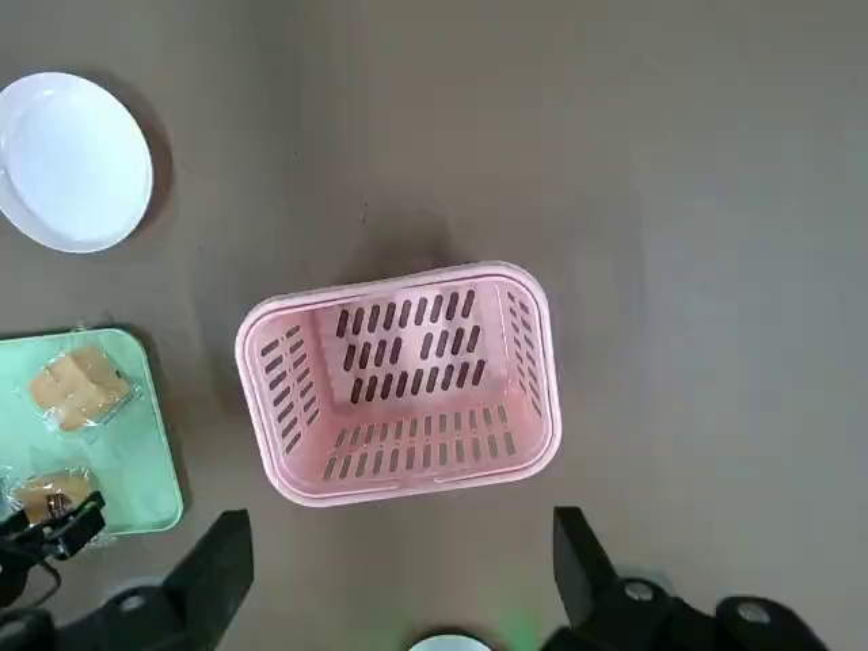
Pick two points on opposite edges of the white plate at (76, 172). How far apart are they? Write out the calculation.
True size ≈ 18.4 cm
Opposite edges: (76, 76), (76, 251)
Size in the image = 251 - 76 = 175 px
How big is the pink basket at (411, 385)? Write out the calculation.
True size ≈ 27.3 cm
Opposite edges: (250, 410), (553, 363)
Size in the image = sqrt((553 - 250)^2 + (410 - 363)^2) = 307 px
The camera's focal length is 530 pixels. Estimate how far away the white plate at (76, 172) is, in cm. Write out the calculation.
Depth = focal length * true size / size in the image = 530 * 18.4 / 175 = 55.7 cm
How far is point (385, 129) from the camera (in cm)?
55.7
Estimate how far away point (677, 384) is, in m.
0.612
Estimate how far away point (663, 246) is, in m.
0.576
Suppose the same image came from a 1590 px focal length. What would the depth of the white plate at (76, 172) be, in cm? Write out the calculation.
Depth = focal length * true size / size in the image = 1590 * 18.4 / 175 = 167.2 cm
